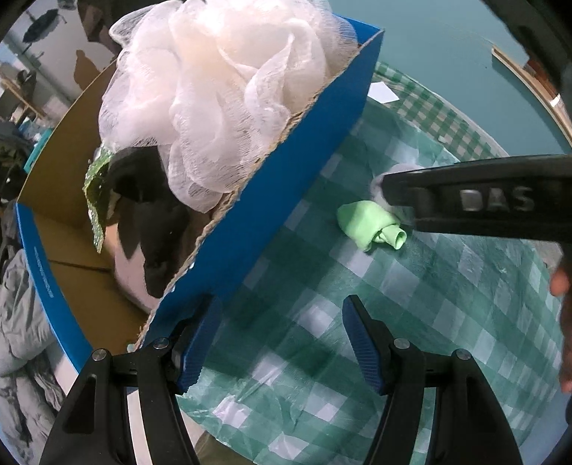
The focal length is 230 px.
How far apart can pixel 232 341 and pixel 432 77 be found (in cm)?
90.3

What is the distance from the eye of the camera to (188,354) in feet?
0.219

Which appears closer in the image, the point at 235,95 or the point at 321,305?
the point at 235,95

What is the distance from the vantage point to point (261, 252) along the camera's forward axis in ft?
0.601

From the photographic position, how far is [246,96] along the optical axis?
7.8 cm

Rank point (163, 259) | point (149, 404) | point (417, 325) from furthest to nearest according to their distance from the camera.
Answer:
point (417, 325) → point (163, 259) → point (149, 404)

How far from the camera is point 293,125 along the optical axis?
85mm

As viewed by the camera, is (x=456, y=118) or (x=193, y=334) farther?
(x=456, y=118)

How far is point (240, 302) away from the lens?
0.179 m

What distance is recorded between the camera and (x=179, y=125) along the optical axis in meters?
0.080

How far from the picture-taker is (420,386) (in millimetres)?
49

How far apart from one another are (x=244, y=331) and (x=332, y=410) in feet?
0.350

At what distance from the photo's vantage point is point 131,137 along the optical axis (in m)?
0.090

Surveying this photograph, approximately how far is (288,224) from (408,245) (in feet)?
0.358

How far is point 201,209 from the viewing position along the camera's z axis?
123 mm

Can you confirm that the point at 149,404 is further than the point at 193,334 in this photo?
No

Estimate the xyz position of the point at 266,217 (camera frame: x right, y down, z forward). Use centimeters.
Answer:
(-1.1, -0.9, 13.0)

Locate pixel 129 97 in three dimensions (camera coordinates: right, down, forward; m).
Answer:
(-0.078, -0.068, 0.079)

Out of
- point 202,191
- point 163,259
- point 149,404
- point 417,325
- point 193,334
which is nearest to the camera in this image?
point 149,404

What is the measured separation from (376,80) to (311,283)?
80.9cm

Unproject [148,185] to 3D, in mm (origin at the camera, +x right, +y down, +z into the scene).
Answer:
(-82, -29, 118)

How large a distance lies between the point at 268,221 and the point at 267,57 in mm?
94

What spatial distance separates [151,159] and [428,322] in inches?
9.54
